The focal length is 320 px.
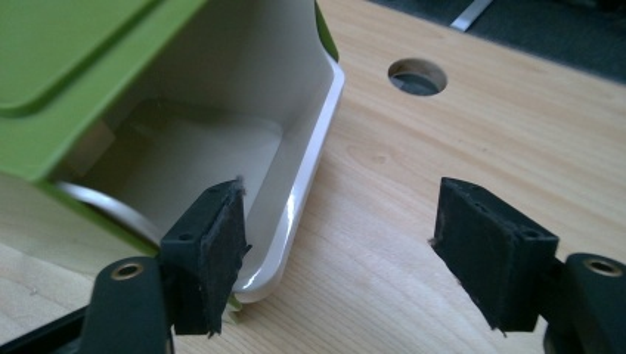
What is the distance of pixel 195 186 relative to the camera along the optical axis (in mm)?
209

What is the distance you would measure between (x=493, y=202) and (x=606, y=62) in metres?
1.897

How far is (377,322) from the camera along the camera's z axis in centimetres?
16.7

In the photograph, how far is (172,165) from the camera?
8.55 inches

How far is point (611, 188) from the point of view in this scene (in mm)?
215

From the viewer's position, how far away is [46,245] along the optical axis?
144 millimetres

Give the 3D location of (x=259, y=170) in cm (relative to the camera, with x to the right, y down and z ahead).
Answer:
(-3.5, -0.5, 21.6)

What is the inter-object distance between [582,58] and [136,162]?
6.148 ft

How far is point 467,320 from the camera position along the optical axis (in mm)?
168

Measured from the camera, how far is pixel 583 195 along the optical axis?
211 millimetres

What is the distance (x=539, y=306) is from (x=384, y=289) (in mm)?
112

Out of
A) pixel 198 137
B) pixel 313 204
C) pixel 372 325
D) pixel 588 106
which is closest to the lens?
pixel 372 325

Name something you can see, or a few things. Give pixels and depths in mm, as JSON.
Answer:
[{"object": "glossy white inner shell", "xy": [222, 111], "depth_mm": 244}]

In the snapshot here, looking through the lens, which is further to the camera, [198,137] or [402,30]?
[402,30]

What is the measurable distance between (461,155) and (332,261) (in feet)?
0.403

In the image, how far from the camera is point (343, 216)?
201 millimetres

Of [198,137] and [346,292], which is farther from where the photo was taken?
[198,137]

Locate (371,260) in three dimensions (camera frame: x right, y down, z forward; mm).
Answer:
(34, 48, 185)
